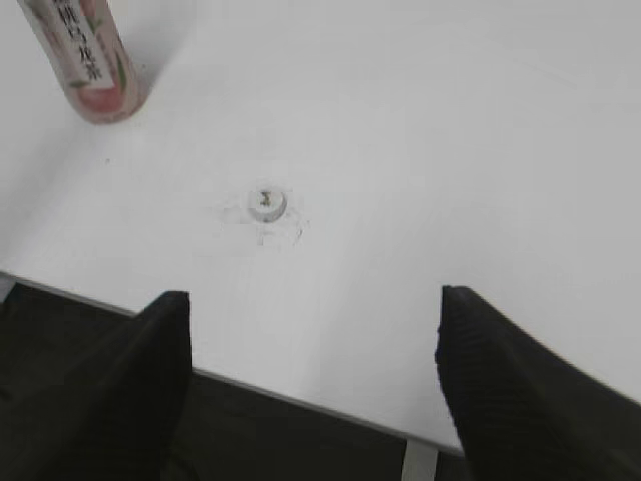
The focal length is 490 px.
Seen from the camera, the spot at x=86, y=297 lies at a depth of 0.36 metres.
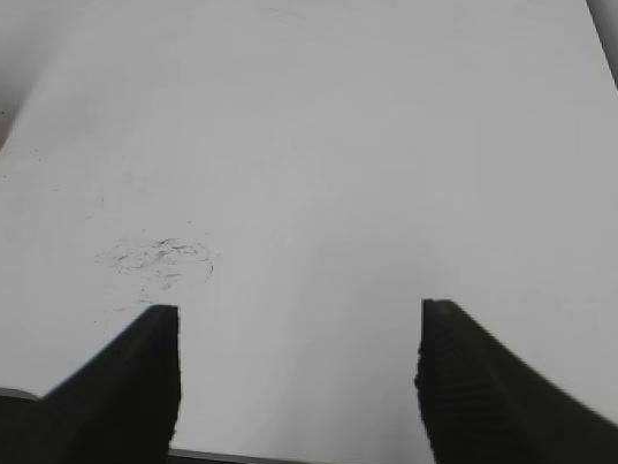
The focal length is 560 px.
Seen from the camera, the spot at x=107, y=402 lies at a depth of 0.08 metres.
